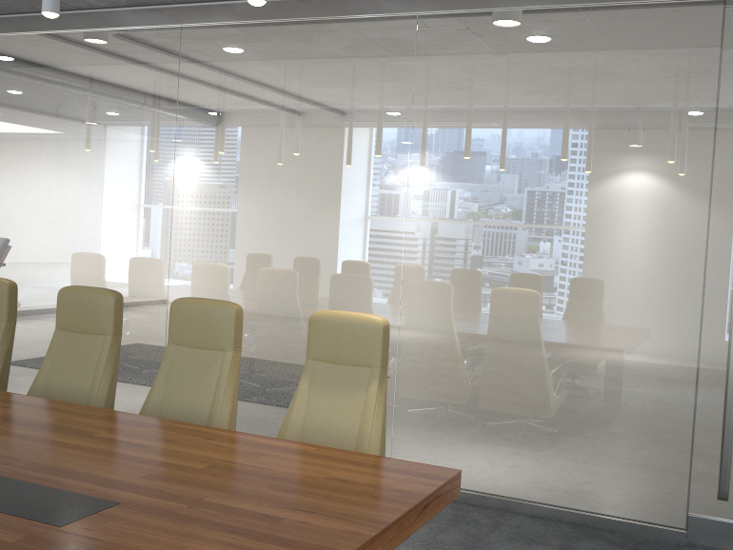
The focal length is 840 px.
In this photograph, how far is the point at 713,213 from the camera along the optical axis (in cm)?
509

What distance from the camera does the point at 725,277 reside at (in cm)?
507

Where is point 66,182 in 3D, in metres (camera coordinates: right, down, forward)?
(-2.53, -0.78, 7.19)

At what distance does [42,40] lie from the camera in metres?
7.27

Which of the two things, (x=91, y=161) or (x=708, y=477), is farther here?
(x=91, y=161)

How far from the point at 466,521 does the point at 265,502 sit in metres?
2.88

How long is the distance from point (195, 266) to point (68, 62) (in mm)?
2144

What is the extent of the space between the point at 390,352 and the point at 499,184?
55.4 inches

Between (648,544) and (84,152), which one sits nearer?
(648,544)

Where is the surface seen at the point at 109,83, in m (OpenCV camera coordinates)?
(-2.10, -1.57, 6.97)

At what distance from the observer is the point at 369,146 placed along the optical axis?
6.01 meters

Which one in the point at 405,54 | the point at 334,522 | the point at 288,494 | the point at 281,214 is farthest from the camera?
the point at 281,214

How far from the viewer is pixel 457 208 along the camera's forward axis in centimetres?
575

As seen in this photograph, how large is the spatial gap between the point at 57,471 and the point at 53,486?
18 cm

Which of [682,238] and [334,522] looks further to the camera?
[682,238]

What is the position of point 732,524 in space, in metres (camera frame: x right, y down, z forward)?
(2.22, 1.51, 5.07)

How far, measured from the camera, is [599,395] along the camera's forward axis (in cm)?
537

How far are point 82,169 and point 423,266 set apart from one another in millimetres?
3145

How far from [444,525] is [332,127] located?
2.87 meters

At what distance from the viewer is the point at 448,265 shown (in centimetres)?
578

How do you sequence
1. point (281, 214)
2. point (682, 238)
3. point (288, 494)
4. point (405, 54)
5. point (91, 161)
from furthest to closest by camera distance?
point (91, 161) > point (281, 214) > point (405, 54) > point (682, 238) > point (288, 494)

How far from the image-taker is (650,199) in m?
5.21

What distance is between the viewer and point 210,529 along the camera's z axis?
2.55 meters
